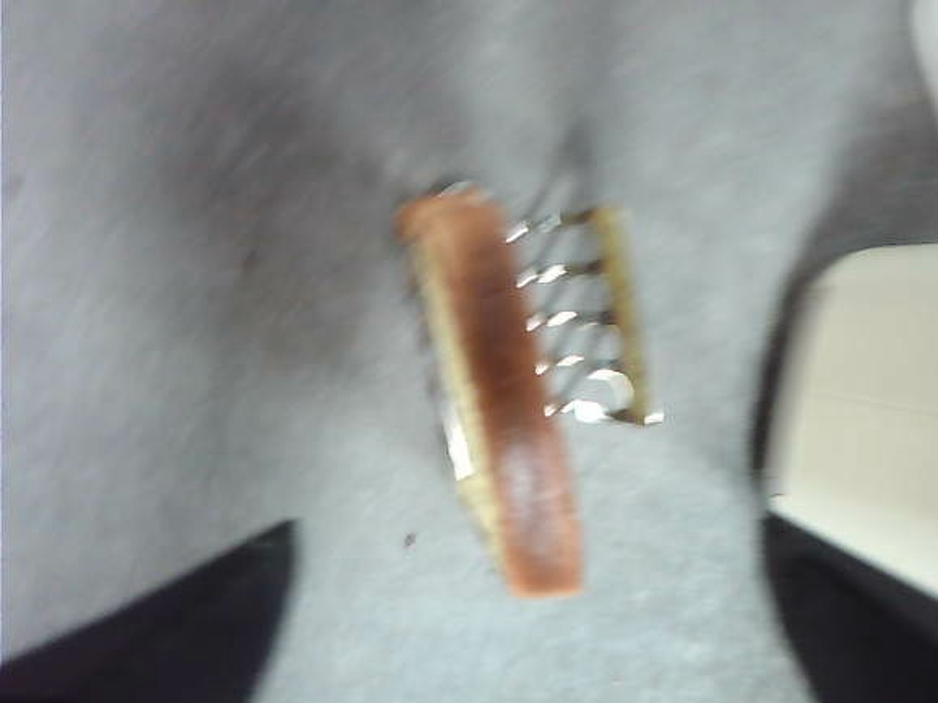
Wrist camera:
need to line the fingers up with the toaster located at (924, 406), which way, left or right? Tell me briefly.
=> For the toaster located at (924, 406), it's right.
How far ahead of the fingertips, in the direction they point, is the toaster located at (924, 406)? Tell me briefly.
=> 14.4 centimetres along the approach axis.
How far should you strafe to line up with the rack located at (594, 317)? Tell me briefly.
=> Approximately 2.8 centimetres right.
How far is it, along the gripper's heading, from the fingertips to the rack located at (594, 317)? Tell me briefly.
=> Something like 20.3 centimetres.
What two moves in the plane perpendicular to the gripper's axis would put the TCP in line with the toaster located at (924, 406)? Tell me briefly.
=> It's 14.8 centimetres right and 3.2 centimetres down.
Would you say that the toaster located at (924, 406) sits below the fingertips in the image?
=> No.
